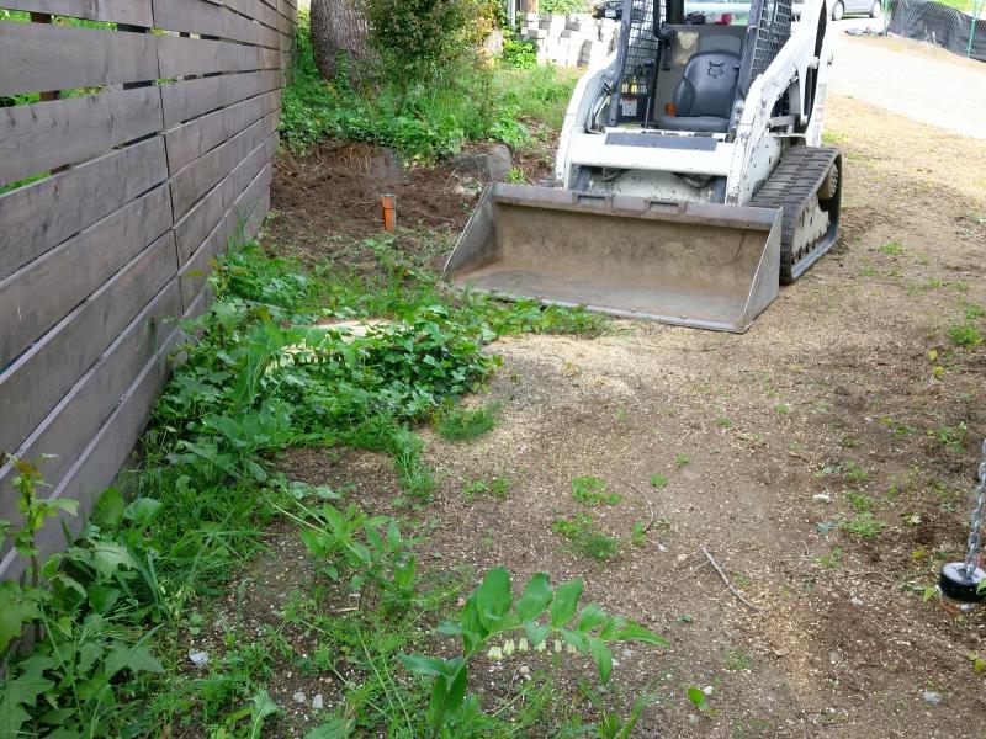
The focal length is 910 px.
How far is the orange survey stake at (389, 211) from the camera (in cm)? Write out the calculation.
Opposite edges: (387, 194), (389, 232)
Physical size ≈ 32.5 cm
Size in pixels = √((389 - 387)² + (232 - 194)²) = 38 px
Distance = focal length · physical size / size in pixels = 910 · 32.5 / 38 = 778.3 cm
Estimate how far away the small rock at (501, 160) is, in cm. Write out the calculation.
Opposite edges: (499, 144), (499, 181)
Physical size ≈ 37.9 cm
Size in pixels = 181 - 144 = 37 px
Distance = focal length · physical size / size in pixels = 910 · 37.9 / 37 = 932.1 cm
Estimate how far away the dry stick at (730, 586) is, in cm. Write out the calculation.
Opposite edges: (700, 547), (757, 611)
Physical size ≈ 30.1 cm
Size in pixels = √((757 - 700)² + (611 - 547)²) = 86 px
Distance = focal length · physical size / size in pixels = 910 · 30.1 / 86 = 318.5 cm
